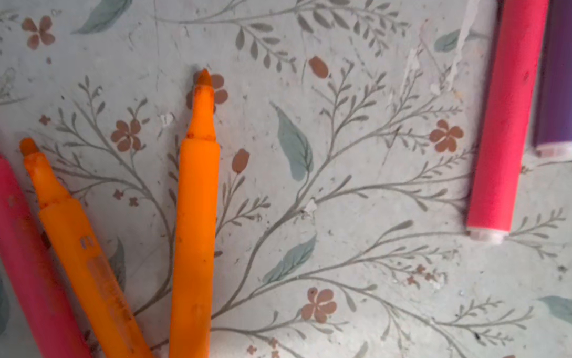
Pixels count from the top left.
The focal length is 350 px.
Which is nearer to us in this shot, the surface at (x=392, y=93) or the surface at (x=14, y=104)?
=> The surface at (x=14, y=104).
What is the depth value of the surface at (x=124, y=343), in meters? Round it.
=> Roughly 0.12 metres.
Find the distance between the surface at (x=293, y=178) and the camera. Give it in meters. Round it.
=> Roughly 0.15 metres.
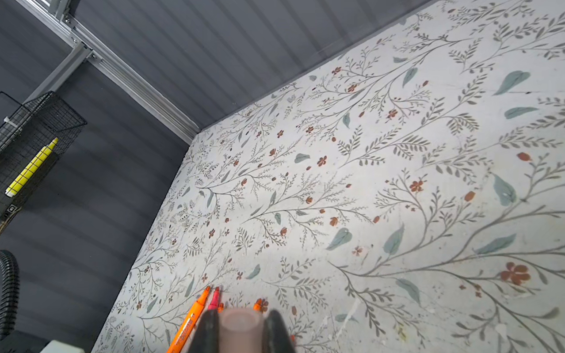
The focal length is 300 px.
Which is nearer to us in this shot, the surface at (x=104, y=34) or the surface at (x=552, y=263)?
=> The surface at (x=552, y=263).
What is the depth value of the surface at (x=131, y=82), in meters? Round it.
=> Roughly 0.79 metres.
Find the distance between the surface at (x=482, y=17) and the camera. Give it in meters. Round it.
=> Roughly 0.39 metres.
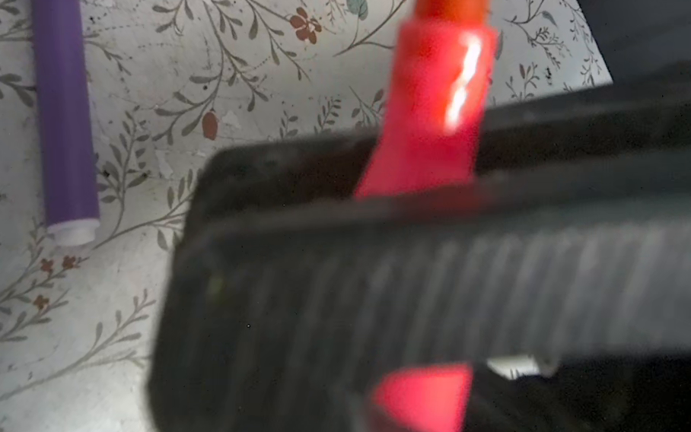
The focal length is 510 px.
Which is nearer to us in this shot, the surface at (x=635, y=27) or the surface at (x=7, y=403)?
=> The surface at (x=7, y=403).
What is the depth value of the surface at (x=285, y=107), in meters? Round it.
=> Roughly 0.23 metres.
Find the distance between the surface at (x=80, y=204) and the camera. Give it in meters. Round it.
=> Roughly 0.15 metres.
